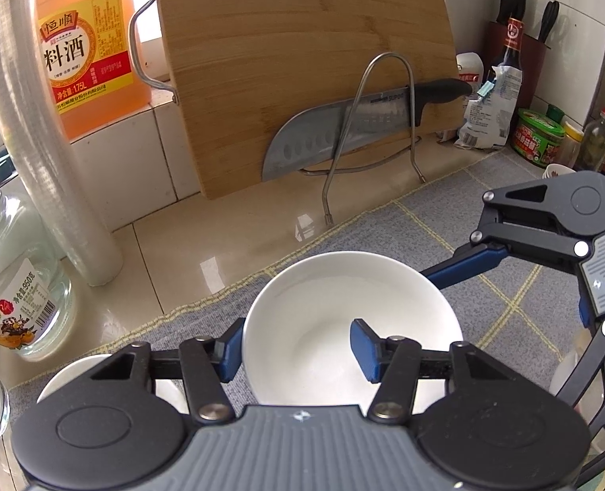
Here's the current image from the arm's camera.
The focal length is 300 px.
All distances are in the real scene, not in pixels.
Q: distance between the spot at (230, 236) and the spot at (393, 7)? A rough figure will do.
295 mm

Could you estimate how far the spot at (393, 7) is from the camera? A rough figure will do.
226 mm

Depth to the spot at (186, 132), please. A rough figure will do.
179 mm

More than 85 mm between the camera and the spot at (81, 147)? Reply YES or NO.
YES

